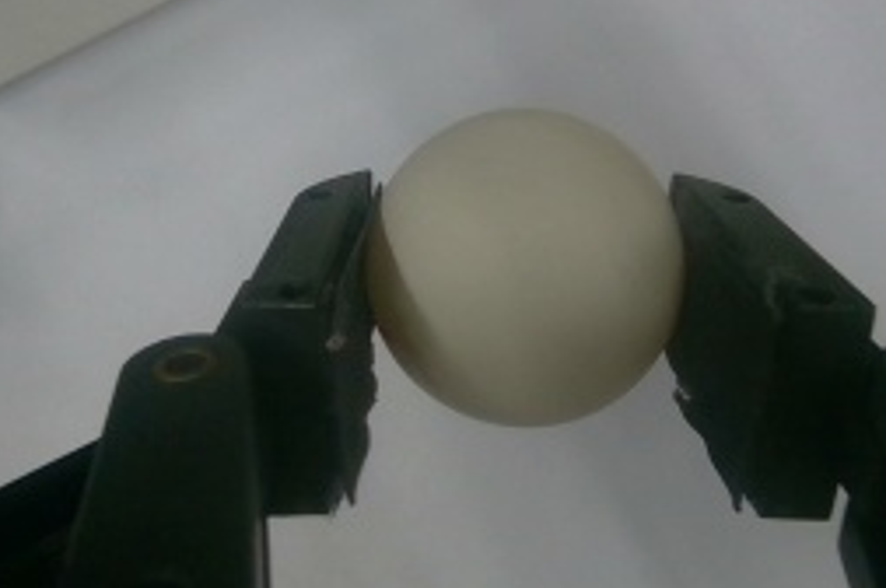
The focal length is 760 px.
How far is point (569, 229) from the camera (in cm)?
8.9
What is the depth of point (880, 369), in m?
0.069
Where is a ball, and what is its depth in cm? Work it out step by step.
Pixel: (523, 239)
Edges: (369, 267), (681, 267)
Apparent span = 681 - 369 = 312 px
True span ~ 3.8 cm
Distance from the camera = focal length * true span / apparent span = 760 * 3.8 / 312 = 9.3 cm
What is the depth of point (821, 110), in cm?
28.0
